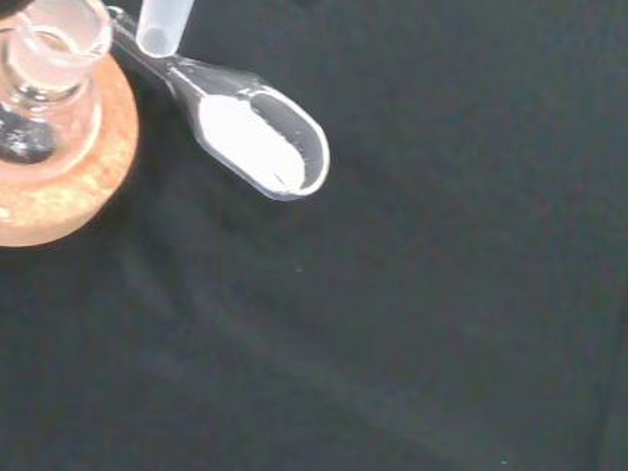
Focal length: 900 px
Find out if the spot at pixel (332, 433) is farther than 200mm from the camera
yes
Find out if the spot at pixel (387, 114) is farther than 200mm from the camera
yes
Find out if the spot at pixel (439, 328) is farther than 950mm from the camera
no
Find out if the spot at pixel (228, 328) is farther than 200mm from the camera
yes
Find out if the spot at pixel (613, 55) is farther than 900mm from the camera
no
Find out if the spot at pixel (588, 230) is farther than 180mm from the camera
yes
